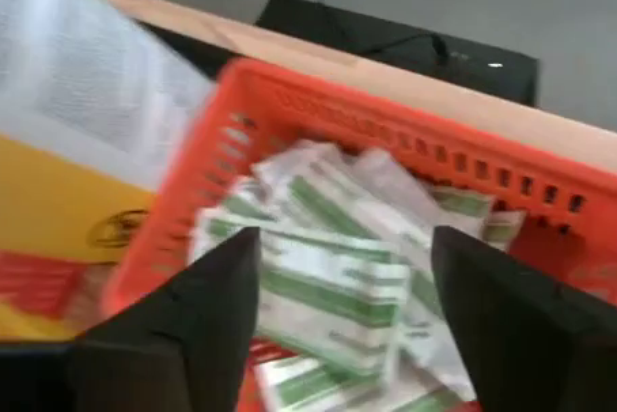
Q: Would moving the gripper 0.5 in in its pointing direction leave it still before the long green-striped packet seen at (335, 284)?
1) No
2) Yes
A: 2) Yes
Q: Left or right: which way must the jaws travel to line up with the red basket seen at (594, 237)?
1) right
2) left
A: 1) right
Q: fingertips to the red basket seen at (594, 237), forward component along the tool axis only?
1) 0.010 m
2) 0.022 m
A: 2) 0.022 m
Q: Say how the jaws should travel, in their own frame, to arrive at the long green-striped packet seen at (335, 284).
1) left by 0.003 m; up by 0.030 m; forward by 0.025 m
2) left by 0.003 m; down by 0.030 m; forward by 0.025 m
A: 2) left by 0.003 m; down by 0.030 m; forward by 0.025 m
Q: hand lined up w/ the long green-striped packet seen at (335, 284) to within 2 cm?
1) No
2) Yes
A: 1) No
